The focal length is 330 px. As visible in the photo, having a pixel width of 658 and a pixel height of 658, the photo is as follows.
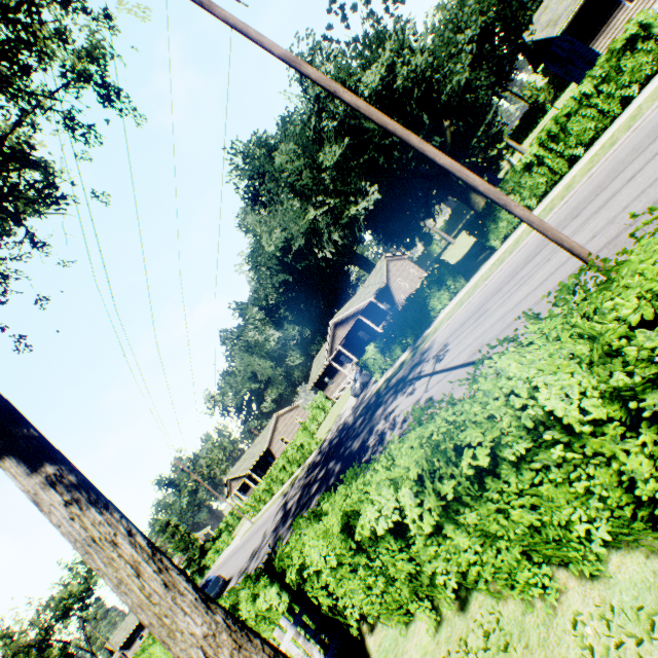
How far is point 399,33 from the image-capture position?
13641mm

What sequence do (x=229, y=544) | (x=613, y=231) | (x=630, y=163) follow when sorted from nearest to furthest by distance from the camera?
(x=613, y=231)
(x=630, y=163)
(x=229, y=544)

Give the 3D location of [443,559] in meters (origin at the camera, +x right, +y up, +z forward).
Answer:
(1.42, -2.86, 4.08)

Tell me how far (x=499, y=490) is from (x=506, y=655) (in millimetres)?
1972

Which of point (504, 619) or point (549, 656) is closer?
point (549, 656)

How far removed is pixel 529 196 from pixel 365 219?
8.64m

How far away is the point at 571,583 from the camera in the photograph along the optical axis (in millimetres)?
3480

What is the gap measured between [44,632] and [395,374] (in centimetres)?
5072

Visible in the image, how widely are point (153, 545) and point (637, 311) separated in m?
5.67

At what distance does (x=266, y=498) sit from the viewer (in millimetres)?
39875

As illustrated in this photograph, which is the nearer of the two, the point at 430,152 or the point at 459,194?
the point at 430,152

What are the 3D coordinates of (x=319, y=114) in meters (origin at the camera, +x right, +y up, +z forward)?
(-0.47, 10.25, 15.73)

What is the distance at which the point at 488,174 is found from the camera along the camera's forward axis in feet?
146

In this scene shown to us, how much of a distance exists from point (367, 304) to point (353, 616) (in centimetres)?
3141

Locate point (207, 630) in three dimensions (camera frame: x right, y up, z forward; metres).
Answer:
(-1.45, -3.58, 3.91)

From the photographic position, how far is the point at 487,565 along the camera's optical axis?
11.9 feet

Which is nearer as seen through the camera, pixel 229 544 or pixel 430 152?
pixel 430 152

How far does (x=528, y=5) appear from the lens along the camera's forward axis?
1339 centimetres

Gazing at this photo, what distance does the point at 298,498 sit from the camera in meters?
22.5

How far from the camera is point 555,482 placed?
9.79 ft

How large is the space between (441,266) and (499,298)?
808cm

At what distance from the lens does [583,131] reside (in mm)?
14312

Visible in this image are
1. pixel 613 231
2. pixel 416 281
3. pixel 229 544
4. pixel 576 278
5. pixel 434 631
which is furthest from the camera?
pixel 229 544
